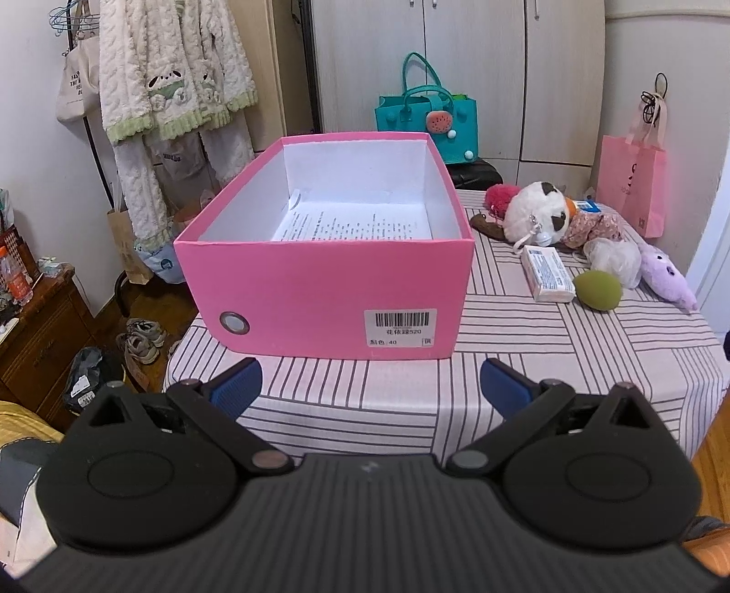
What's the distance between the white tissue pack at (548, 274) and the white plush doll at (539, 212) in millimetres? Just the number. -> 80
What's the distance between the spot at pixel (562, 328) and the spot at pixel (282, 357) in millimetres? Just the number. -> 257
What's the distance between the pink open box at (320, 283) and the spot at pixel (129, 354) in millimetres? Just the number. -> 1223
What's the distance between the green egg-shaped sponge at (598, 290) and the printed sheet at (351, 224) in millimetres? Just the number. -> 311
What's the distance between the spot at pixel (93, 237) and the spot at pixel (341, 92) in millimetres? Just the number. -> 1185
What's the distance between the spot at pixel (226, 182) and the spot at pixel (543, 170) in millimetres? Just the number. -> 1217
